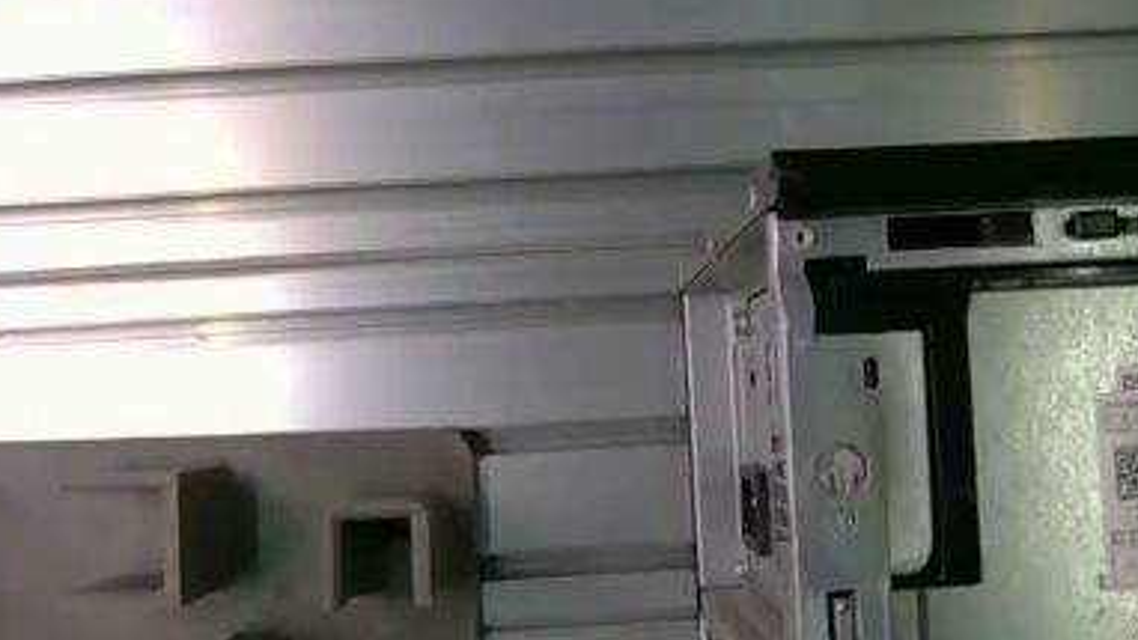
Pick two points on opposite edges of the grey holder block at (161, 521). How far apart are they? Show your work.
Real span ≈ 3.6 cm
Edges: (158, 472), (167, 602)
Apparent span = √((167 − 158)² + (602 − 472)²) = 130 px
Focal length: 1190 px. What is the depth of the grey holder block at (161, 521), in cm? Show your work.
Depth = focal length × real span / apparent span = 1190 × 3.6 / 130 = 33.0 cm
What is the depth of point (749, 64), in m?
0.380
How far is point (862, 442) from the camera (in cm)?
20.6
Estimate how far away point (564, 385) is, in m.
0.375
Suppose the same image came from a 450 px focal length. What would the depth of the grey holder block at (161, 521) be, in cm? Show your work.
Depth = focal length × real span / apparent span = 450 × 3.6 / 130 = 12.5 cm
